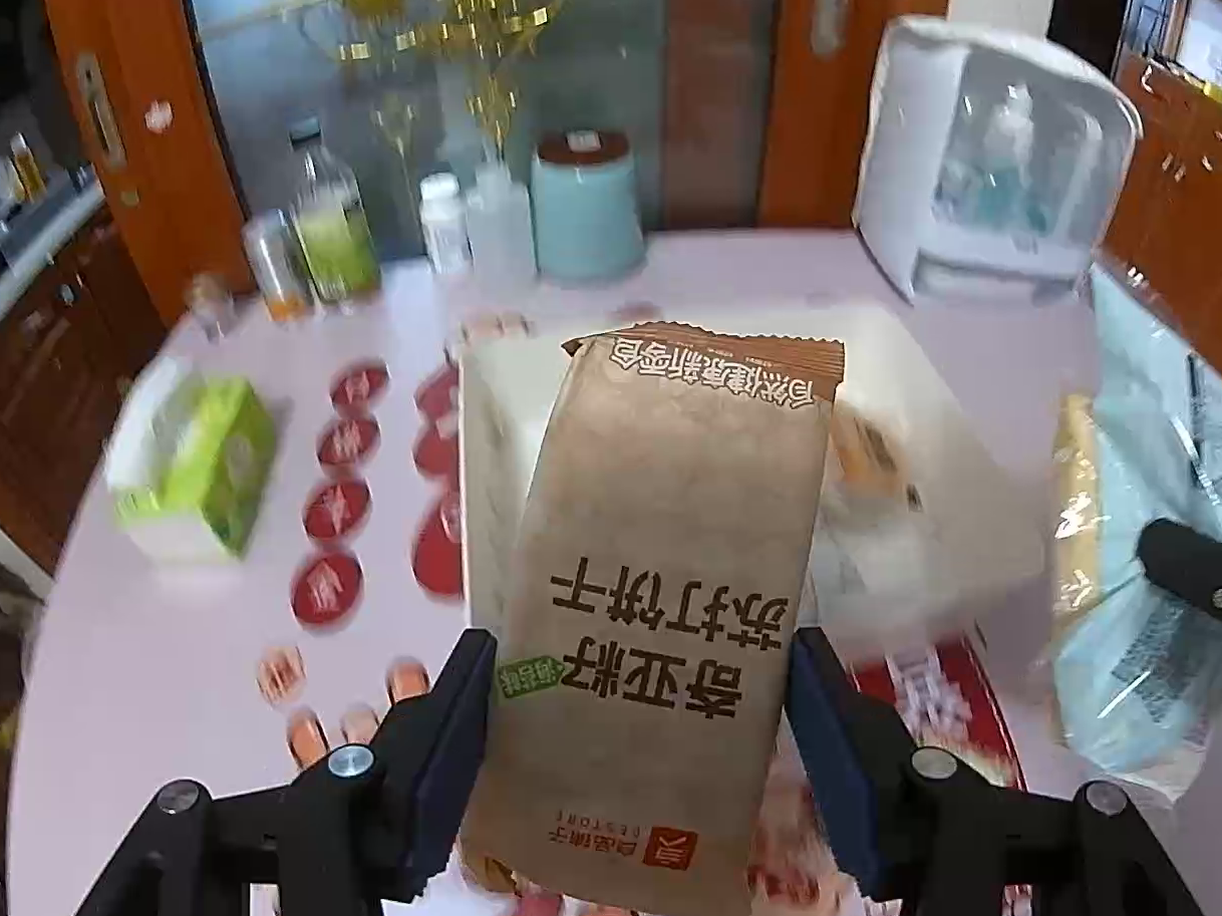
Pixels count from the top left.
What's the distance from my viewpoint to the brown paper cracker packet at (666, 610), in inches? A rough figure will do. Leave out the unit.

4

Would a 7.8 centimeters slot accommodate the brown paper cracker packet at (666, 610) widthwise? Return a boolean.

True

